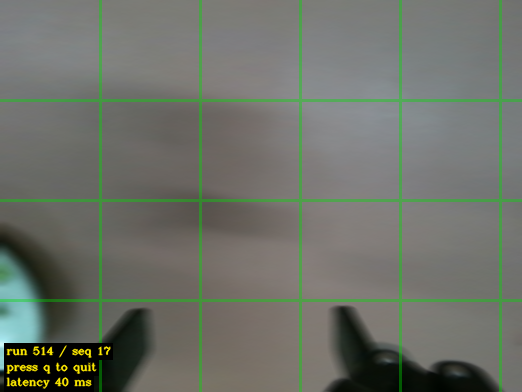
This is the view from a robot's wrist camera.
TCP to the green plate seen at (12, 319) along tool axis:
15.2cm.
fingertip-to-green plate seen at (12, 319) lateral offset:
Left: 24.5cm.
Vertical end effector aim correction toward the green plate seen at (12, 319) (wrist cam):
Down.
